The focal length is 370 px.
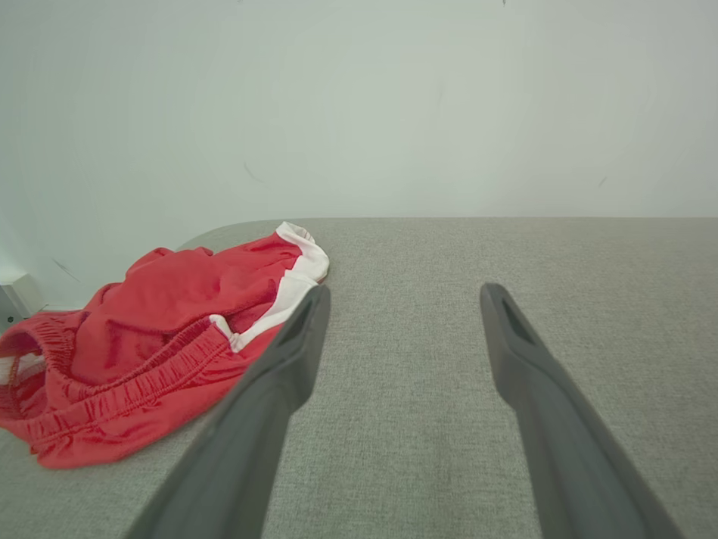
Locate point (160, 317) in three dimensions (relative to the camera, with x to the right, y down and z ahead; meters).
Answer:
(-0.142, 0.035, 0.279)

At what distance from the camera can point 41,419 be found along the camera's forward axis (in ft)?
0.743

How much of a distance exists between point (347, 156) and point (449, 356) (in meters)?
0.459

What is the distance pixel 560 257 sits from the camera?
1.086 ft

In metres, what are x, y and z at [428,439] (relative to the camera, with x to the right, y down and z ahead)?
(0.039, 0.095, 0.199)

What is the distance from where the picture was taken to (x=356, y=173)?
633 mm

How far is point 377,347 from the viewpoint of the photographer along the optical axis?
26.1cm

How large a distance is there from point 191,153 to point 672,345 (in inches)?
28.02

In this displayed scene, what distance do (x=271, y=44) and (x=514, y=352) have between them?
2.033 ft

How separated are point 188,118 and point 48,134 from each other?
27.4cm

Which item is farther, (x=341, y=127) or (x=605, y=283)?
(x=341, y=127)

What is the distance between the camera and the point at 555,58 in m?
0.503

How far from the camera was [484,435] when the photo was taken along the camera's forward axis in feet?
0.638

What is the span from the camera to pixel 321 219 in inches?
19.96

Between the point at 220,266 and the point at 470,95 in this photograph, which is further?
the point at 470,95

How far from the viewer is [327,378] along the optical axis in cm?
24.5

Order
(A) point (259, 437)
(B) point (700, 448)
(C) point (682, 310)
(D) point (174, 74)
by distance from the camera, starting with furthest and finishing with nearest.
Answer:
(D) point (174, 74)
(C) point (682, 310)
(B) point (700, 448)
(A) point (259, 437)

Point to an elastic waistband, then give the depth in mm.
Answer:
(146, 390), 238 mm
